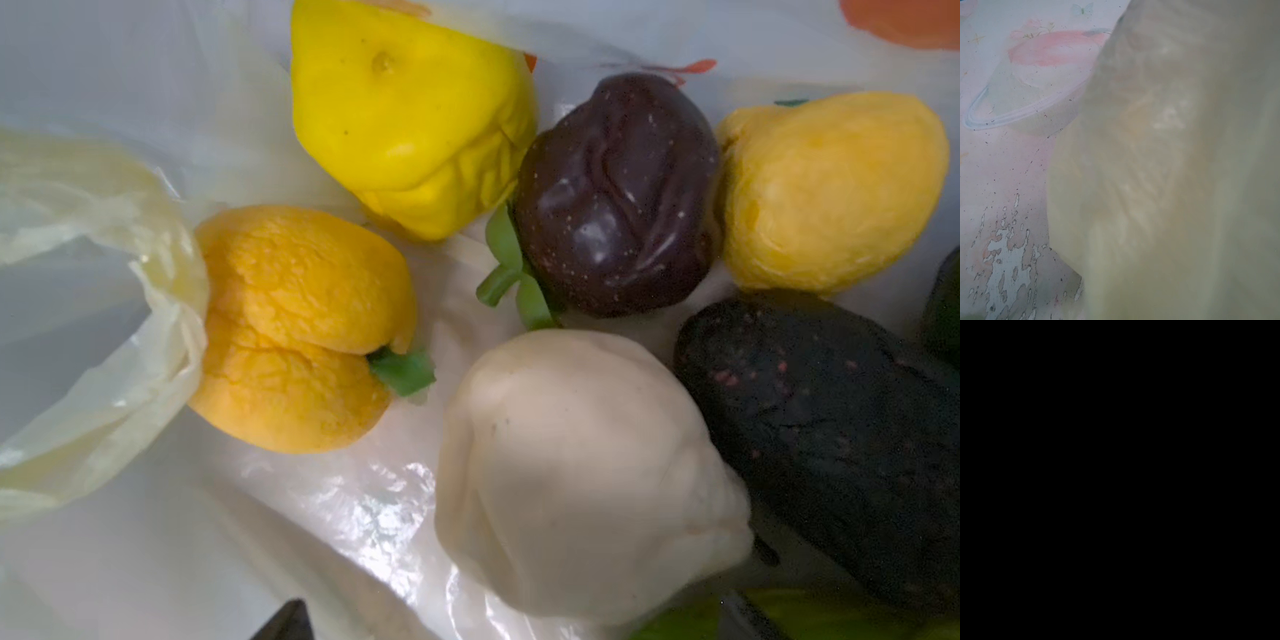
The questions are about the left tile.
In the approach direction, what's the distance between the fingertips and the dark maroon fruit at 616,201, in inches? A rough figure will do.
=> about 2 inches
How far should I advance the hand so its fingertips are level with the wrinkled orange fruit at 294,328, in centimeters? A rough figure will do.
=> about 5 centimeters
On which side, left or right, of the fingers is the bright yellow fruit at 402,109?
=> left
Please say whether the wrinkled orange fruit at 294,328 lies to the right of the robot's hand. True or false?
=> false
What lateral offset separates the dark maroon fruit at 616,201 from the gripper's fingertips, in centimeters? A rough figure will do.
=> 3 centimeters to the right
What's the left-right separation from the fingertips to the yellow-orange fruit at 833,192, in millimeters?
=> 82 millimeters to the right
